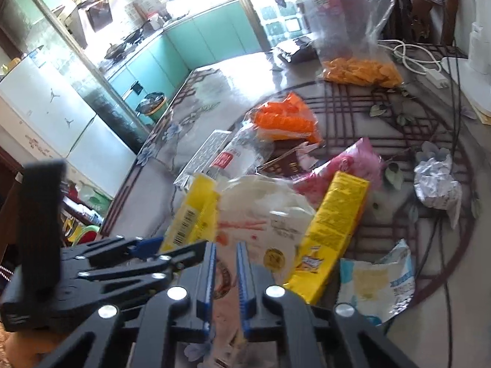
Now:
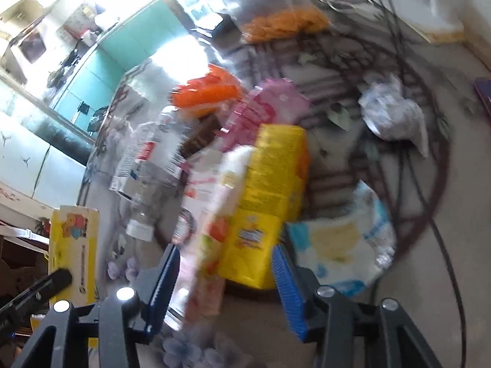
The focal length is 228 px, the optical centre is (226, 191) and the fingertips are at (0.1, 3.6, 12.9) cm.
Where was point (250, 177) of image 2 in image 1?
[320, 215]
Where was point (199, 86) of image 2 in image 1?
[280, 112]
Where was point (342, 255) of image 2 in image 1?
[371, 293]
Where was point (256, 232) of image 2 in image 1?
[316, 260]
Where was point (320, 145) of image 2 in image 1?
[375, 198]
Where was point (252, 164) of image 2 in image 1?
[324, 204]
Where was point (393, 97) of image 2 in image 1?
[443, 174]
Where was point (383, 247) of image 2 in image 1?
[403, 295]
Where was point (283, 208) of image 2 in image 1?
[341, 245]
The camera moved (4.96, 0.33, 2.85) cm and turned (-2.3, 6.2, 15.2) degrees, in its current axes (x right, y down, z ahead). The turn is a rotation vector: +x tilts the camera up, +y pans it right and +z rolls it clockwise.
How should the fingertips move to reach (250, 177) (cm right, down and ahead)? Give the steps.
Match in image 1: (320, 215)
Lens distortion: too large to triangulate
Depth ≈ 17.7 cm
Right of the camera = (x - centre x) · depth / focal length = (250 - 226) · 17.7 / 228 = 1.9 cm
Down from the camera = (y - centre y) · depth / focal length = (177 - 191) · 17.7 / 228 = -1.1 cm
From the fingertips = (right, down, depth) - fingertips = (1.9, -1.1, 17.7) - (0.1, 3.6, 12.9) = (1.8, -4.7, 4.8) cm
Between the fingers? no
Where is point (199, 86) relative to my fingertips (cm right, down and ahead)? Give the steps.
Match in image 1: (280, 112)
Lens distortion: too large to triangulate
Depth ≈ 29.1 cm
Right of the camera ≈ -3.8 cm
Down from the camera ≈ -14.6 cm
From the fingertips = (right, down, depth) - fingertips = (-3.8, -14.6, 29.1) - (0.1, 3.6, 12.9) = (-3.9, -18.2, 16.2) cm
Between the fingers? no
